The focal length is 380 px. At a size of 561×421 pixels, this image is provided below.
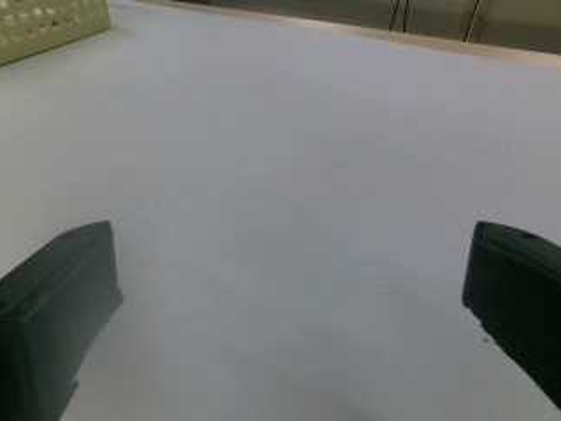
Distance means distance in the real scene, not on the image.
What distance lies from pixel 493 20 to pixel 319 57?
3.856 ft

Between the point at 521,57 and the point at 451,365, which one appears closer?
the point at 451,365

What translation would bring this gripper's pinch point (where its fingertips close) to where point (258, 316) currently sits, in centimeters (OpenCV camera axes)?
(-1.1, 3.8, 4.5)

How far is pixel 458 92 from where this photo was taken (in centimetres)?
31.2

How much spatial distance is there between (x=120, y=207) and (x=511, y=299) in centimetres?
18.6

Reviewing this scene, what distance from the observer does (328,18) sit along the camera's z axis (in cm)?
142.7

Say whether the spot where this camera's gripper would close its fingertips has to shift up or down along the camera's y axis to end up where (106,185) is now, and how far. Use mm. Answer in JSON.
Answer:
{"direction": "up", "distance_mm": 22}

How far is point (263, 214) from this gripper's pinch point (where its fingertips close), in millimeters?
92

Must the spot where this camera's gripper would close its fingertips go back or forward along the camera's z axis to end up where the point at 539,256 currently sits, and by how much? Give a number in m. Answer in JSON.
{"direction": "back", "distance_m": 0.033}

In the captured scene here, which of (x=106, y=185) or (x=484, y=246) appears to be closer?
(x=484, y=246)

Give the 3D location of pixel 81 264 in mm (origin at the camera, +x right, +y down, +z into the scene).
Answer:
(-37, 10, 68)

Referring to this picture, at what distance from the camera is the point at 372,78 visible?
13.15 inches

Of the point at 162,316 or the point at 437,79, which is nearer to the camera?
the point at 162,316

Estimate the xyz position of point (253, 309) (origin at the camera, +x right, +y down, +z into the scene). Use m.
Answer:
(-0.012, 0.042, 0.160)

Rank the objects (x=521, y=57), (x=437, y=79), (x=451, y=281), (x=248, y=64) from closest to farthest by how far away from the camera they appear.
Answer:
1. (x=451, y=281)
2. (x=437, y=79)
3. (x=248, y=64)
4. (x=521, y=57)

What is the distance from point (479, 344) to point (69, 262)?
5.83 inches

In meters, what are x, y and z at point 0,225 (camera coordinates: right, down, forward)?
(-0.152, 0.008, 0.195)

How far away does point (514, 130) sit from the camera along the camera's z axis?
268 mm

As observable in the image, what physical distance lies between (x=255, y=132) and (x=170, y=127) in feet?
0.205

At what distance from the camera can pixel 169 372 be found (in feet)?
0.457

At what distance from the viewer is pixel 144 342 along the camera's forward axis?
148mm

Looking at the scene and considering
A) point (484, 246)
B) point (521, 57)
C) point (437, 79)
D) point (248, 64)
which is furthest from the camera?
point (521, 57)

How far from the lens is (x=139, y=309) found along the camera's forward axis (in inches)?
6.27

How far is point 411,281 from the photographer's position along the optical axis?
0.566 ft

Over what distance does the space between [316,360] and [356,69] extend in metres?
0.279

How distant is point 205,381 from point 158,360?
0.81 inches

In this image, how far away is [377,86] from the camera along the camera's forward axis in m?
0.320
